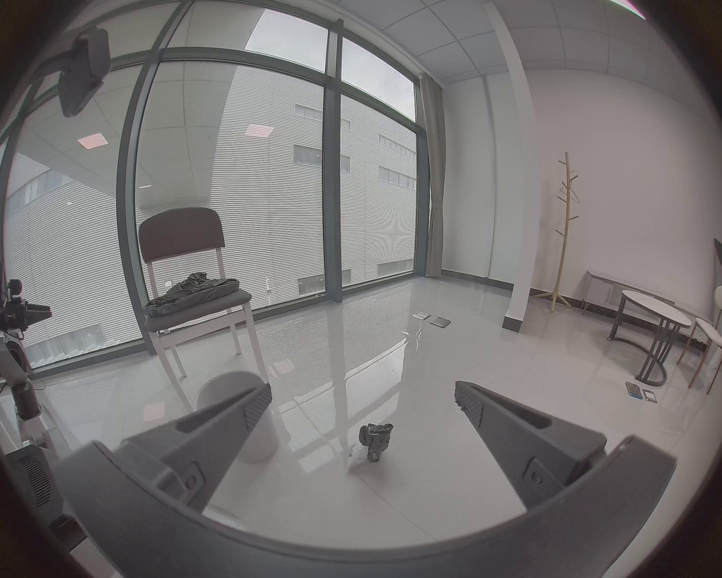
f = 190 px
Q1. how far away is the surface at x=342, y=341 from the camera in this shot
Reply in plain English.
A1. I'd say 1.16 m.

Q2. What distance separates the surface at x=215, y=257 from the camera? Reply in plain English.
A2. 1.14 m or so.

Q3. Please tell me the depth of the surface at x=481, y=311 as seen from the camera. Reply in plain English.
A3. Estimated at 1.53 m.

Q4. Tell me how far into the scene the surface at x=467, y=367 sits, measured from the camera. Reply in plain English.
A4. Estimated at 0.89 m.

